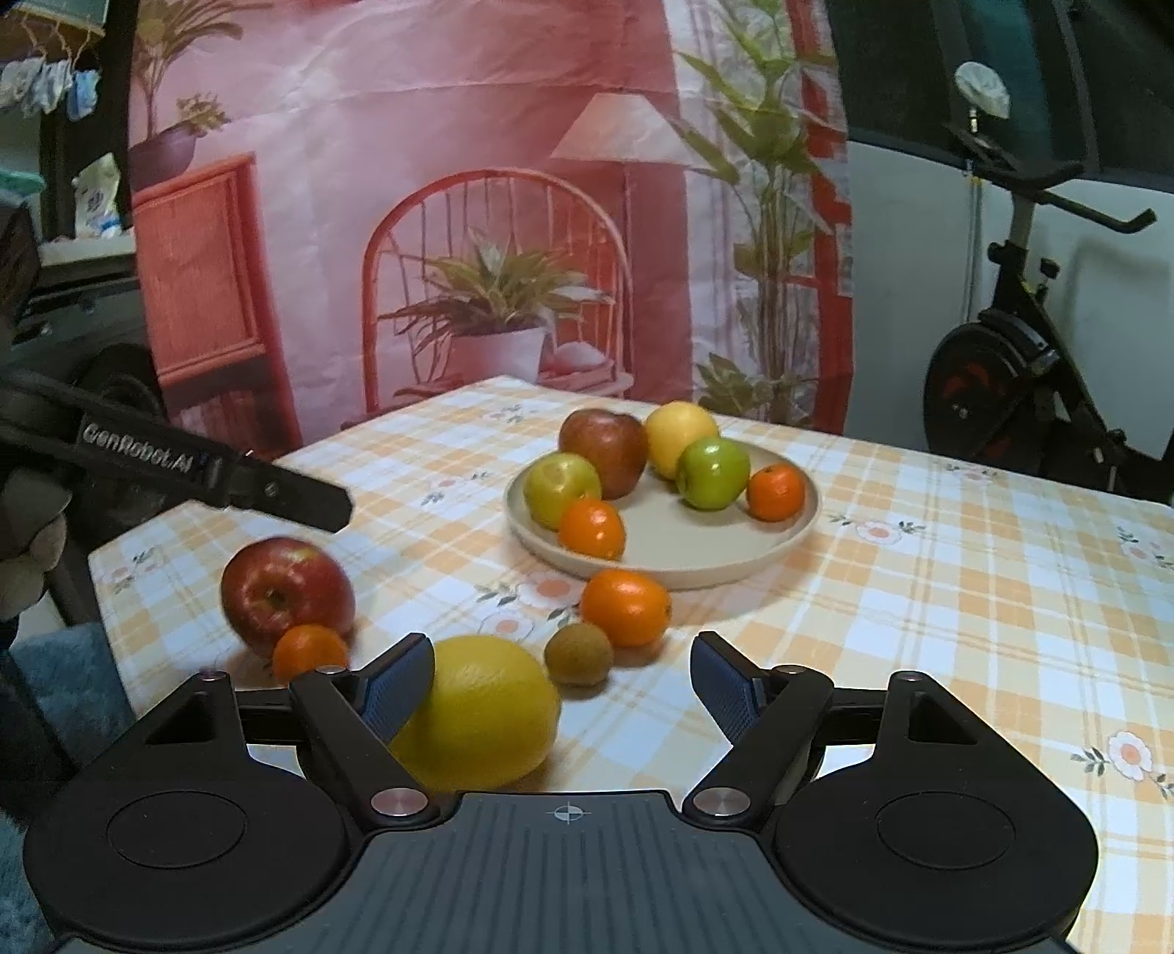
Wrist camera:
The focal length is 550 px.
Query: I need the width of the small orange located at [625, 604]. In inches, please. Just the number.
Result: 1.6
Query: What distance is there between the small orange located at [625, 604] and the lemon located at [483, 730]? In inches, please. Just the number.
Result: 3.9
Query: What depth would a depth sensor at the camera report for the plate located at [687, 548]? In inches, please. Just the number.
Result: 12.3
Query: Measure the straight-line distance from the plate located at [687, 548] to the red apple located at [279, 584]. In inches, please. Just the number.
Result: 8.7
